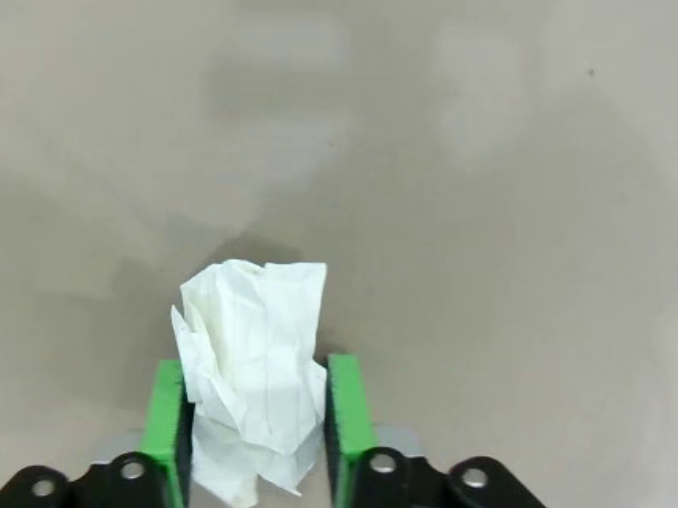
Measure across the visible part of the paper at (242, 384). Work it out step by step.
True size ≈ 3.2 cm
Endpoints: (187, 384), (324, 386)
Apparent size = √((324 − 187)² + (386 − 384)²) = 137 px
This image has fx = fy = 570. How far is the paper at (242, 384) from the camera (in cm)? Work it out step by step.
Distance from the camera = focal length × true size / apparent size = 570 × 3.2 / 137 = 13.3 cm
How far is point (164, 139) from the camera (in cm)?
14.4
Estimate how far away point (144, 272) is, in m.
0.155
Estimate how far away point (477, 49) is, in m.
0.128
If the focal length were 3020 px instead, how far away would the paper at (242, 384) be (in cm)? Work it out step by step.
Distance from the camera = focal length × true size / apparent size = 3020 × 3.2 / 137 = 70.5 cm
